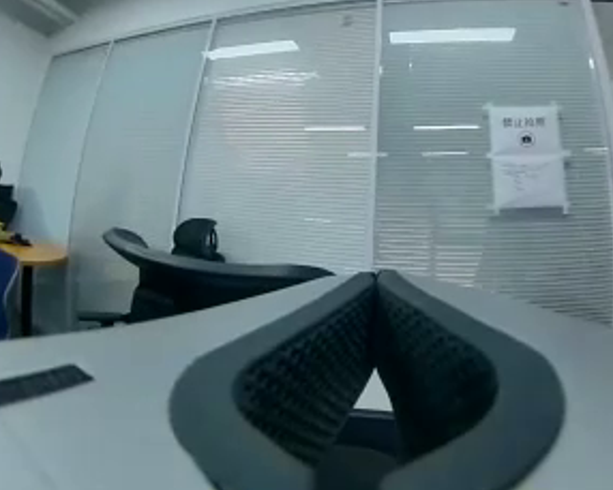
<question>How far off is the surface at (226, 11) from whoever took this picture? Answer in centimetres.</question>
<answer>162.7</answer>
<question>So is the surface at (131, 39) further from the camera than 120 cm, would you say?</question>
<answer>yes</answer>
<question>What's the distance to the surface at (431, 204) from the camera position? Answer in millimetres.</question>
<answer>1285</answer>
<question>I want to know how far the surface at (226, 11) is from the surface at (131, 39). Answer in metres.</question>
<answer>0.861</answer>
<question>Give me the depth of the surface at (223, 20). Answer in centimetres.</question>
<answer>165.5</answer>
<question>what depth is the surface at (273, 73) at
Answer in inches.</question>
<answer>60.4</answer>
